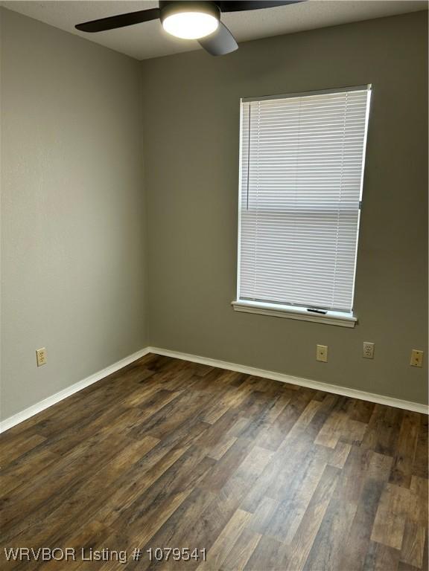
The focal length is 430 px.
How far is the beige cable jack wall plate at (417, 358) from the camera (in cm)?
289.7
